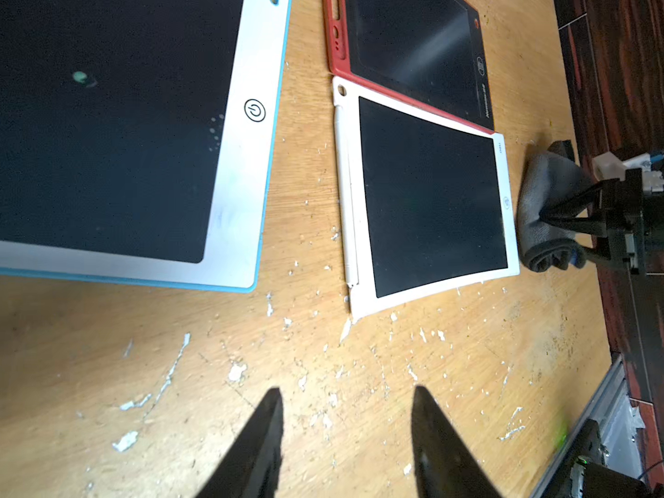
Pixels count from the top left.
**From the wrist camera view, is the rolled grey cloth @ <542, 176> on the gripper's left side?
A) Yes
B) No**
B

